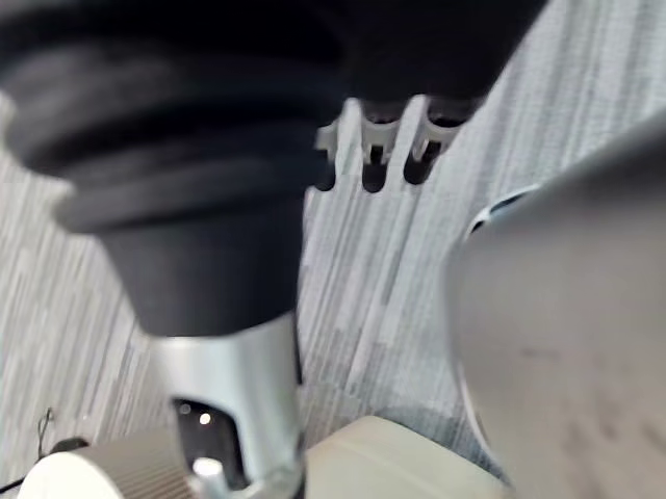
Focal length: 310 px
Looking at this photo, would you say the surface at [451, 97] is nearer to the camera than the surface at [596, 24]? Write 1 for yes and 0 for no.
1
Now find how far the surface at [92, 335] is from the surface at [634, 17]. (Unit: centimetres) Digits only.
160.6
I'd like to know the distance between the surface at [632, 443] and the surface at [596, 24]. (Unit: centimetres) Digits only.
68.6
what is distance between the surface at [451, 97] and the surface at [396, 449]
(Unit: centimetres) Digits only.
50.4
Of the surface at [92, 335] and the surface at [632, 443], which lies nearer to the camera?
surface at [632, 443]
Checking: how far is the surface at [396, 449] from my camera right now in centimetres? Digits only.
46.9
